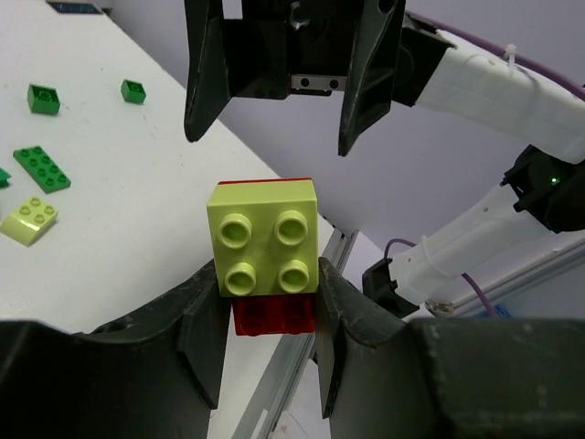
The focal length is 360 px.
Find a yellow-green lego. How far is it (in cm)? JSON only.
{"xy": [262, 221], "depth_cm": 10.3}
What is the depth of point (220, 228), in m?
0.100
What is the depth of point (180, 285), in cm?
10.6
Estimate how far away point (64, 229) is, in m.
0.420
